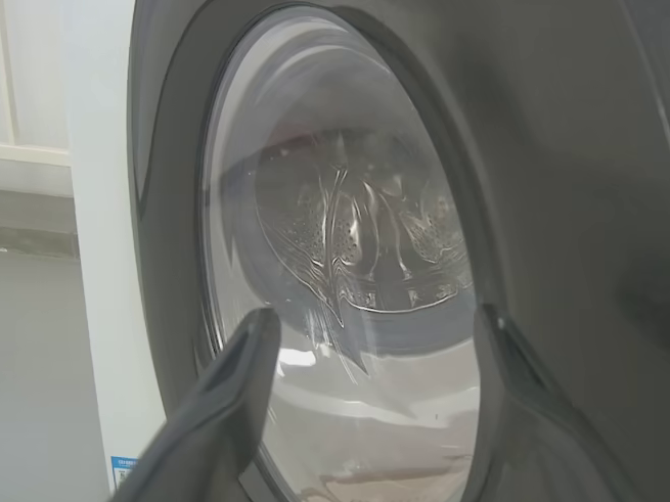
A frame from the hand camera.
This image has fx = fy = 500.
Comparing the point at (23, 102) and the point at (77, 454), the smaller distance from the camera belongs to the point at (77, 454).
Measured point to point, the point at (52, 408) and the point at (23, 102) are 907 mm apart.
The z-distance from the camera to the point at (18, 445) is 770 mm.
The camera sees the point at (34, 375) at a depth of 920 mm.
